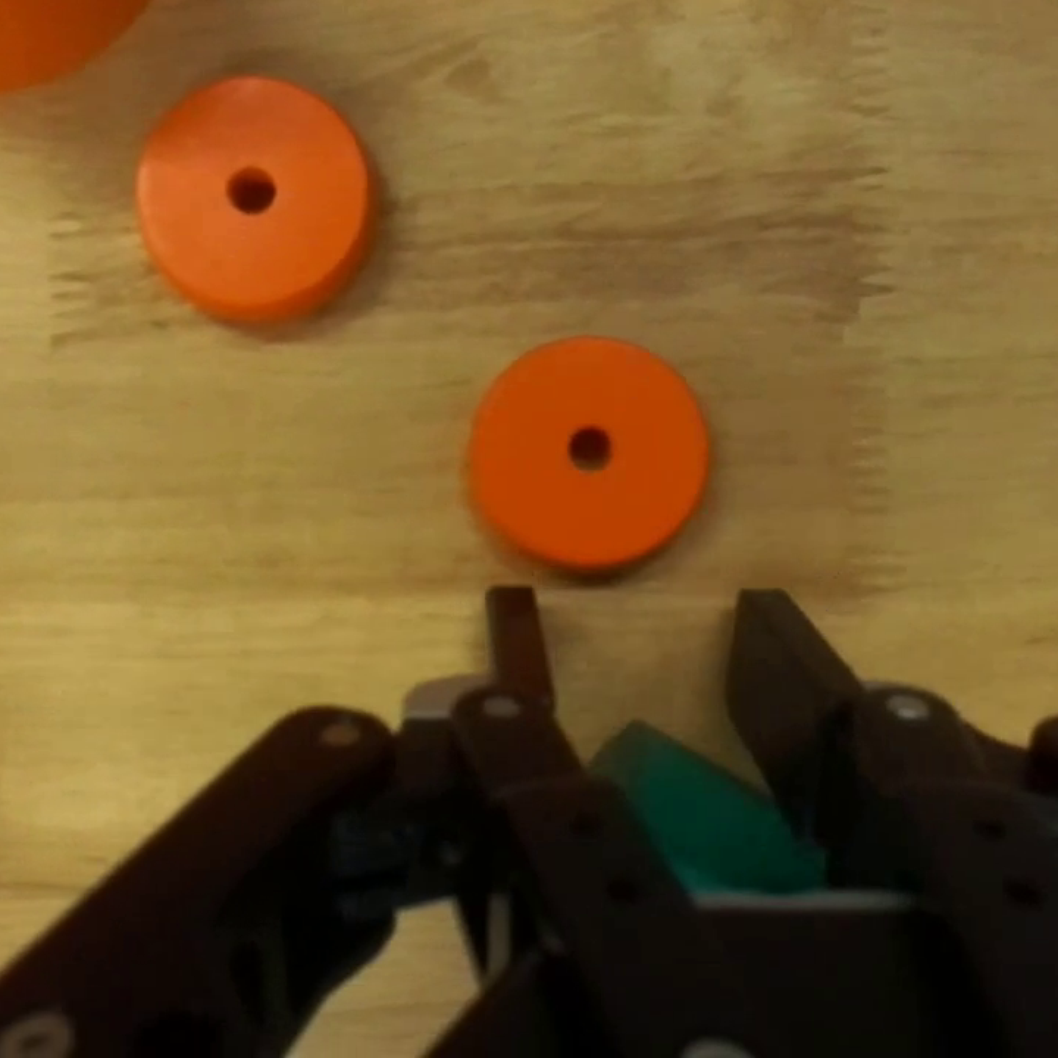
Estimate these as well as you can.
range to the orange disc near (252, 171) (mm):
166
width of the orange disc near (252, 171) (mm):
36
